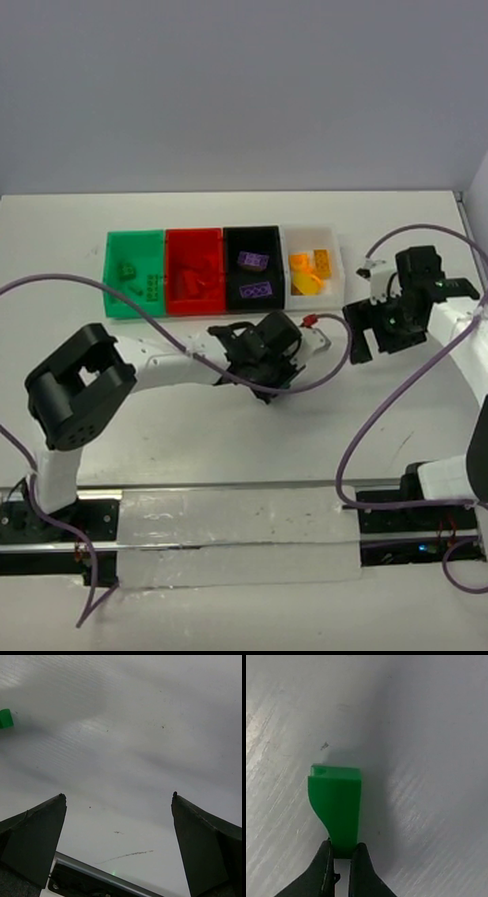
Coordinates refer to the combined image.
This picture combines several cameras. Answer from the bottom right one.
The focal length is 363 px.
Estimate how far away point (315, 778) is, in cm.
12.4
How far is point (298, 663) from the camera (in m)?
0.126
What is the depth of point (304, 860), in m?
0.152
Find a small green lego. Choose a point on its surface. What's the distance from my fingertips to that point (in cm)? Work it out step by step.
Where the fingertips would meet: pixel (345, 849), depth ≈ 14.9 cm
Small green lego: pixel (336, 802), depth ≈ 12.7 cm
Forward = object depth − fingertip depth = 12.7 − 14.9 = -2.2 cm
Right of the fingertips ≈ -0.2 cm
Down from the fingertips ≈ -1.9 cm
Distance = √(forward² + right² + down²) = √((-2.2)² + (-0.2)² + (-1.9)²) = 2.9 cm
